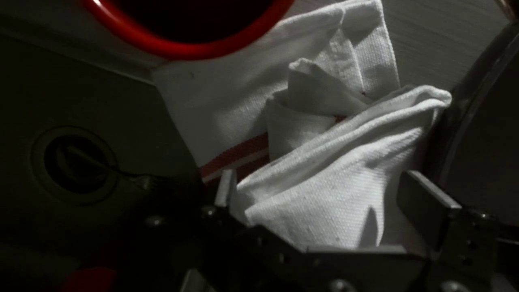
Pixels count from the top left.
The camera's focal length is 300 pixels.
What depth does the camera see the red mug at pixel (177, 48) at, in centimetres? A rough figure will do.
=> The camera sees the red mug at pixel (177, 48) at a depth of 11cm.
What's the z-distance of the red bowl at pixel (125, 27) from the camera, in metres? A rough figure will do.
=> Seen from the camera, the red bowl at pixel (125, 27) lies at a depth of 0.11m.
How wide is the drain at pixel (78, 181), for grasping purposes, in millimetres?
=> The true width of the drain at pixel (78, 181) is 112mm.
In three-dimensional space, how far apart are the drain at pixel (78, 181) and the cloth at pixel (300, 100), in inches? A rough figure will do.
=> Measured in 3D, the distance from the drain at pixel (78, 181) to the cloth at pixel (300, 100) is 15in.
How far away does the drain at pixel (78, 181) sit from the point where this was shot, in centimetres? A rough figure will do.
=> The estimated depth of the drain at pixel (78, 181) from the camera is 42cm.
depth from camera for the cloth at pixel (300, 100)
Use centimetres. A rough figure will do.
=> The cloth at pixel (300, 100) is at a depth of 18cm.
